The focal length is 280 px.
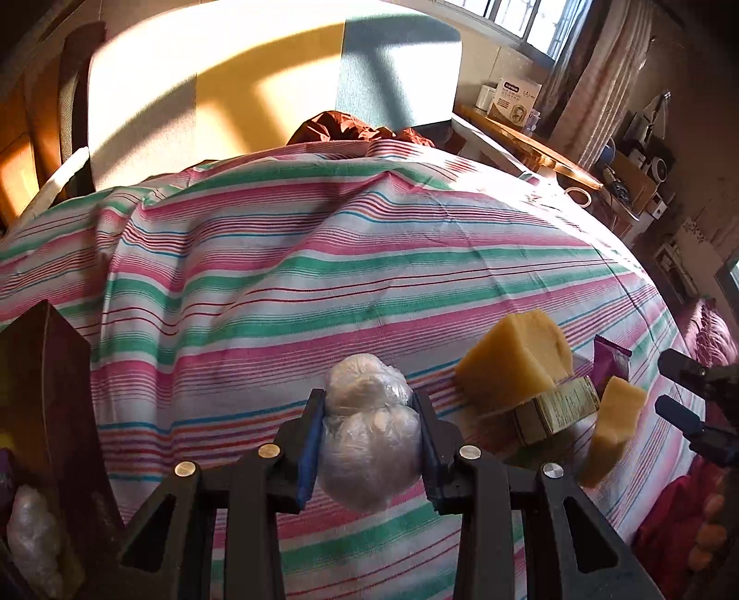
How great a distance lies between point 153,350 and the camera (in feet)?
0.48

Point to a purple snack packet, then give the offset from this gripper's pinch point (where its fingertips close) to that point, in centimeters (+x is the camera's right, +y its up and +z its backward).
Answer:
(609, 359), offset (23.0, 0.0, -6.4)

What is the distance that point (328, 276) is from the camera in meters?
0.21

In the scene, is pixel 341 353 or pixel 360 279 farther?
pixel 360 279

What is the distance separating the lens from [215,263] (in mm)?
191

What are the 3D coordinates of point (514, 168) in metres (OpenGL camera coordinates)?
(0.363, 0.382, -0.558)

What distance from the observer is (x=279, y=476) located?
68mm

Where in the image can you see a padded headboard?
(232, 93)

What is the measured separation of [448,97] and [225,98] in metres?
0.66

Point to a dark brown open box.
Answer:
(47, 393)

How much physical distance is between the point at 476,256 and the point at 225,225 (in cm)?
24.2

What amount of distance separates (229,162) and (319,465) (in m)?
0.40

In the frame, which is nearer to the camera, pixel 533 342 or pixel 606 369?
pixel 533 342

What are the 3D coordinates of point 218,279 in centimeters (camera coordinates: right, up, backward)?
(-10.8, 3.2, -18.5)

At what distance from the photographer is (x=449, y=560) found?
11.3 centimetres

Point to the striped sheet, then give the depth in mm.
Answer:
(324,259), 213 mm

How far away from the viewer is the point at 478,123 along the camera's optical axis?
0.81 m

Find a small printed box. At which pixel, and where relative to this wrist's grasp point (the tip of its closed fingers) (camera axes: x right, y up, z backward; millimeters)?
(559, 408), offset (128, -22, -21)

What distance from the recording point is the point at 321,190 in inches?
10.05

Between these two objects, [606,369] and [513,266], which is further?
[513,266]

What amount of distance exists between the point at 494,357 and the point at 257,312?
0.491 feet

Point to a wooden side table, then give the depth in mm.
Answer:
(532,143), 702 mm

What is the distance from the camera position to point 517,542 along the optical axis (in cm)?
11.9
